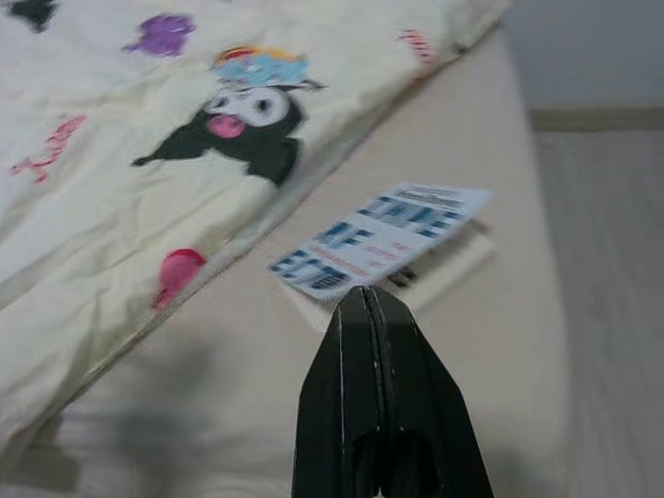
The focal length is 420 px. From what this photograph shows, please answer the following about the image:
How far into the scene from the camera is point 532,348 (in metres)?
0.396

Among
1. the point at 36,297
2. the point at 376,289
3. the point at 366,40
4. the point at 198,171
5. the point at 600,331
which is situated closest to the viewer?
the point at 376,289

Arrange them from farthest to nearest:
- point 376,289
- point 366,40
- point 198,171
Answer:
point 366,40, point 198,171, point 376,289

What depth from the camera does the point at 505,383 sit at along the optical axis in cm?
38.1

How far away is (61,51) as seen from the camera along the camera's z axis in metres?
0.628

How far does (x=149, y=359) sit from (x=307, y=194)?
0.819ft

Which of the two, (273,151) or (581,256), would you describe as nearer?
(273,151)

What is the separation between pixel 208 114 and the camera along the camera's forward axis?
0.531m

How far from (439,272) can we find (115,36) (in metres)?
0.604

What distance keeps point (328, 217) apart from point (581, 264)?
0.640m

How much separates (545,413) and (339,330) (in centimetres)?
35.6

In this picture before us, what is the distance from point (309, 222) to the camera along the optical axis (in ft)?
1.632

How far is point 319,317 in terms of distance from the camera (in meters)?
0.421

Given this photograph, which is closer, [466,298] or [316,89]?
[466,298]

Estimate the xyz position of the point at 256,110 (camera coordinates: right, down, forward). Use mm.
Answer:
(-92, -176, 534)

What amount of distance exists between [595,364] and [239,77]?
0.785m

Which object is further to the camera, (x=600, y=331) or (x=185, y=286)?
(x=600, y=331)

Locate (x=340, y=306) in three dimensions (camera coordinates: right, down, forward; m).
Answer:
(0.002, 0.012, 0.094)

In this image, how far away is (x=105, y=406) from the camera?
1.280ft

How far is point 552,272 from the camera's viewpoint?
1.441 feet

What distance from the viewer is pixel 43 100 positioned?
0.558m

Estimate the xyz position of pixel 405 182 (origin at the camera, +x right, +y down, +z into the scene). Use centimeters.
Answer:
(9.1, -8.4, 52.3)

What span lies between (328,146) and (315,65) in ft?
0.453
